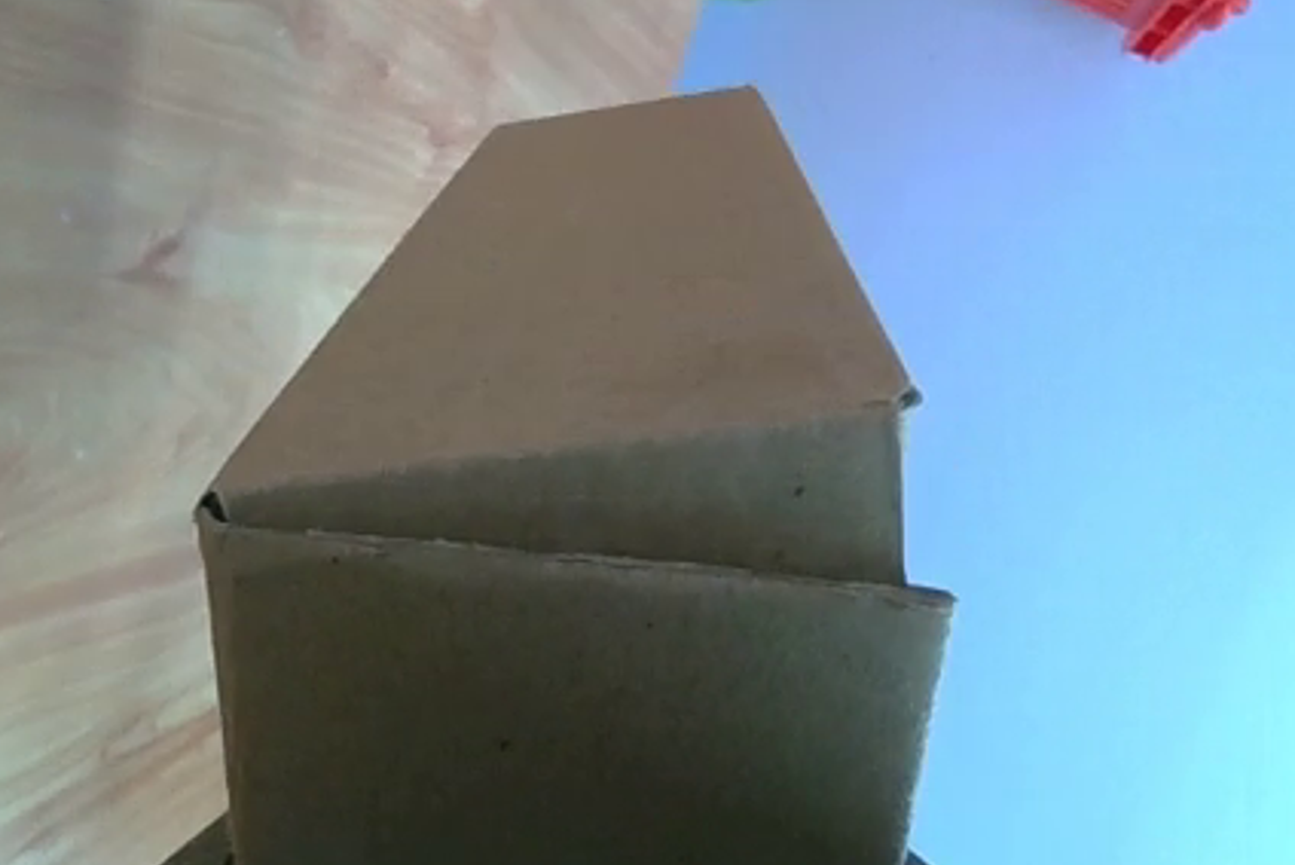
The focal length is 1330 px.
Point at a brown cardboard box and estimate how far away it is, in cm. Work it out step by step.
Position in the image: (578, 634)
Edges: (230, 776), (929, 701)
Size in the image = sqrt((929 - 230)^2 + (776 - 701)^2) = 703 px
Physical size ≈ 4.9 cm
Distance from the camera = focal length * physical size / size in the image = 1330 * 4.9 / 703 = 9.3 cm
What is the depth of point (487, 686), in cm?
8.9
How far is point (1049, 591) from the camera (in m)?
0.805
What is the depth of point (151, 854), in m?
0.400
